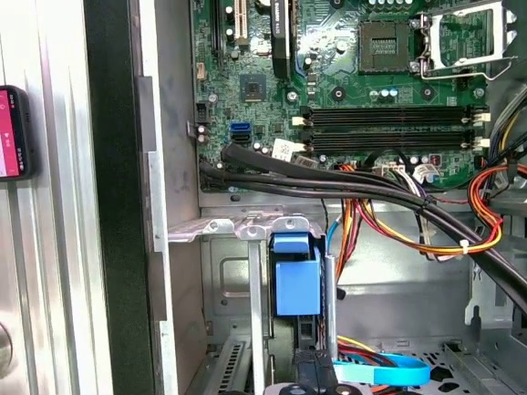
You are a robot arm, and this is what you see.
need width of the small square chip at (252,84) 0.021 m.
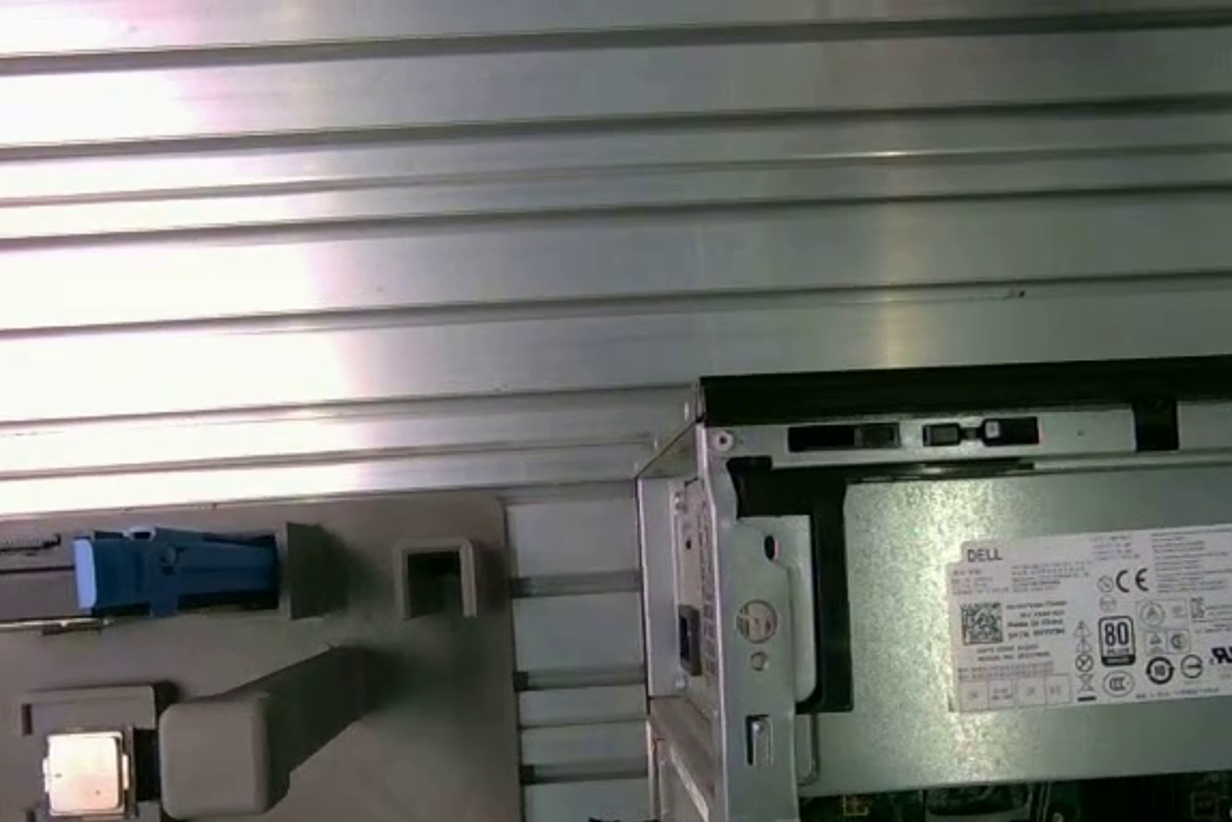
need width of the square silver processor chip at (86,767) 0.034 m.
